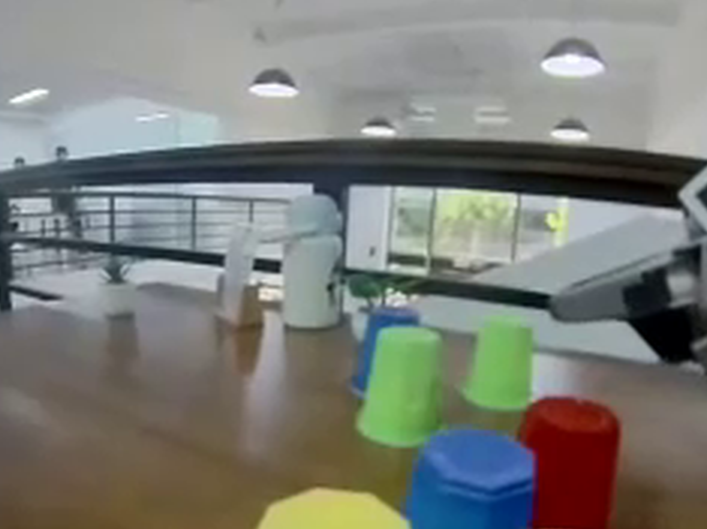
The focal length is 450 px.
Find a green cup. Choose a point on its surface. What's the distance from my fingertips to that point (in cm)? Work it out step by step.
Where the fingertips would meet: at (379, 528), depth ≈ 11.0 cm
Green cup: at (404, 377), depth ≈ 32.7 cm
Ahead = object depth - fingertip depth = 32.7 - 11.0 = 21.7 cm
Right of the fingertips ≈ 3.3 cm
Down from the fingertips ≈ -1.2 cm
Distance = √(ahead² + right² + down²) = √(21.7² + 3.3² + (-1.2)²) = 22.0 cm
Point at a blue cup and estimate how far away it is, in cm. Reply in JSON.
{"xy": [470, 497], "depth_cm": 15.4}
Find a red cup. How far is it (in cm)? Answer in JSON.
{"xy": [573, 437], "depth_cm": 19.7}
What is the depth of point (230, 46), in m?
5.001
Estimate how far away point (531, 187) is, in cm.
63.2
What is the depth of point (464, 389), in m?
0.445
